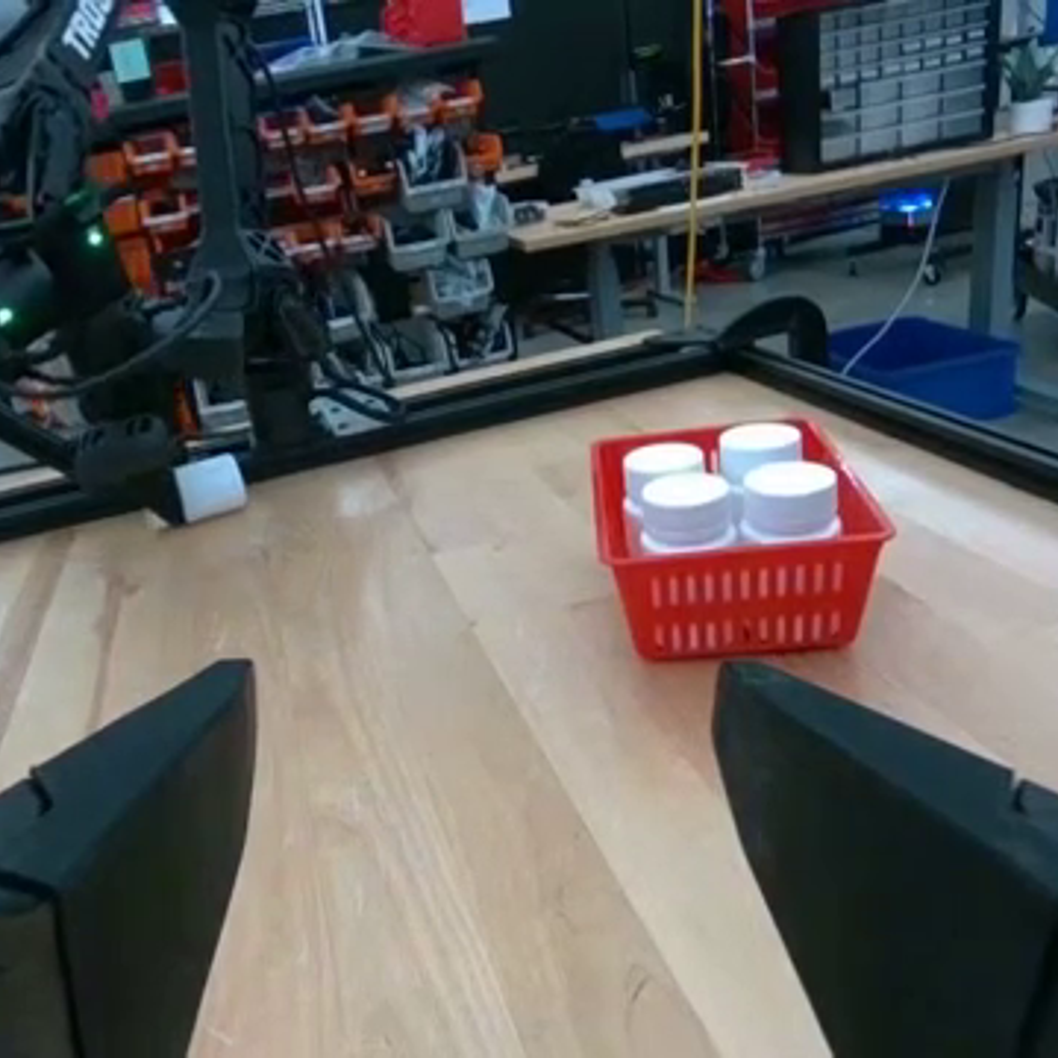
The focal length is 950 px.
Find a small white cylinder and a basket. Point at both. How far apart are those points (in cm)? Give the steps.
Small white cylinder: at (786, 486), depth ~ 38.8 cm
Basket: at (759, 598), depth ~ 39.1 cm
Offset across the image ~ 4.7 cm
Depth offset = 39.1 - 38.8 = 0.3 cm
Total distance = sqrt(offset across the image**2 + depth offset**2) = sqrt(4.7**2 + 0.3**2) = 4.7 cm
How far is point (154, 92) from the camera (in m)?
2.315
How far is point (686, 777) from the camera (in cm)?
34.3
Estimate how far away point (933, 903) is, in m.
0.069
